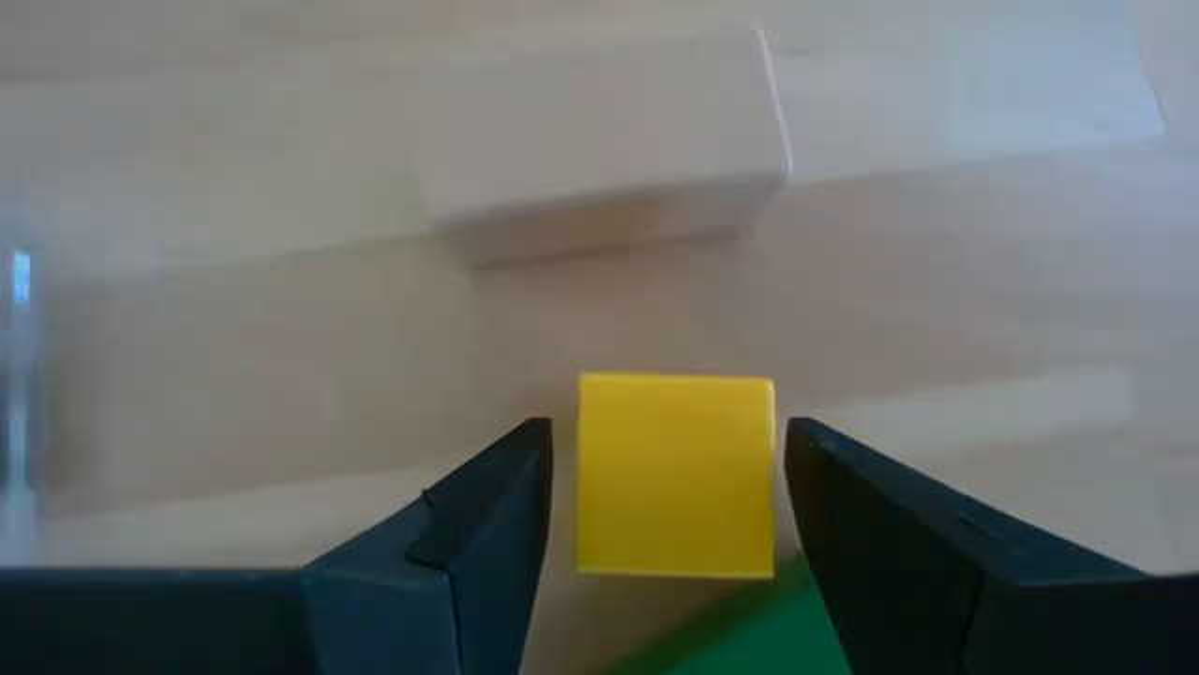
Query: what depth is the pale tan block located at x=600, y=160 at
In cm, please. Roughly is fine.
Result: 10 cm
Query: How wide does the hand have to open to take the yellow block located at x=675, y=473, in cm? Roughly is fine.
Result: 3 cm
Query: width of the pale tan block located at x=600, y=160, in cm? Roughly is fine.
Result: 4 cm
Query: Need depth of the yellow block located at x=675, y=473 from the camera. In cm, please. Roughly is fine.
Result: 9 cm
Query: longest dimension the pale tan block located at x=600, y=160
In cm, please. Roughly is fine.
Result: 6 cm
